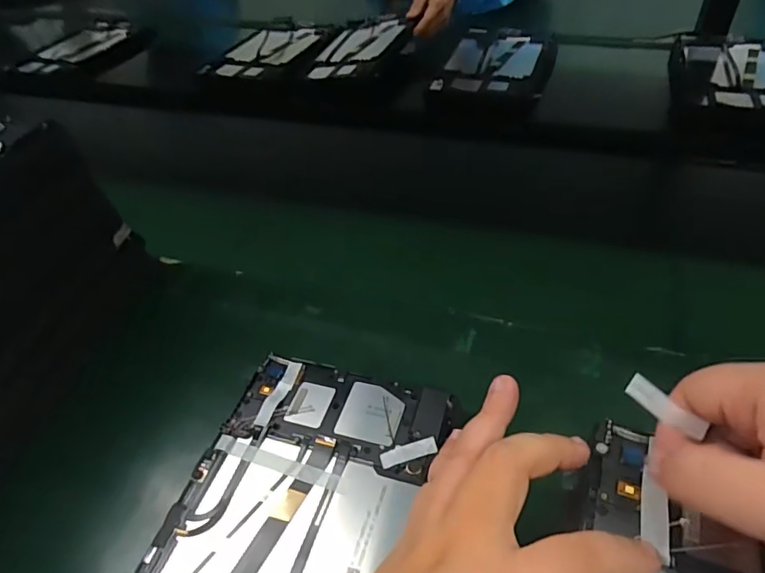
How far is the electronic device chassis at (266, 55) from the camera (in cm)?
83.6
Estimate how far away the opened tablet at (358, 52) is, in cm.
81.0
